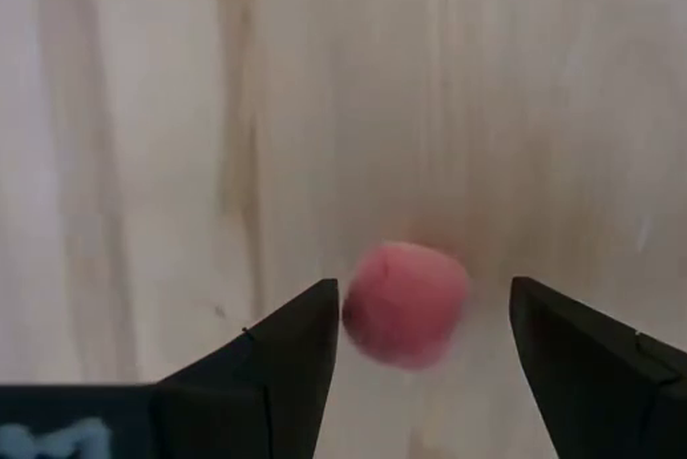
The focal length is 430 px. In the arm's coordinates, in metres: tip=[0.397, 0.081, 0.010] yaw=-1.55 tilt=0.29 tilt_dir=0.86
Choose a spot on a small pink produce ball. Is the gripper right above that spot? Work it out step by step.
Small pink produce ball: pixel (408, 292)
Spot straight below the gripper: (423, 295)
Gap right in the image ≈ -0.004 m
Gap up in the image ≈ 0.001 m
Image right, in the arm's axes = (cos(yaw), sin(yaw)) = (cos(-1.55), sin(-1.55)) = (0.021, -1.000)
Image up, in the arm's axes = (-sin(yaw), cos(yaw)) = (1.000, 0.021)
Move = gap right · image right + gap up · image up = -0.004 · (0.021, -1.000) + 0.001 · (1.000, 0.021) = (0.001, 0.004) m
New position = tip + move = (0.397, 0.081) + (0.001, 0.004) = (0.398, 0.085) m
Length of the move = √(0.001² + 0.004²) = 0.004 m
Lined up (within 0.02 m)? 0.004 < 0.02, so yes
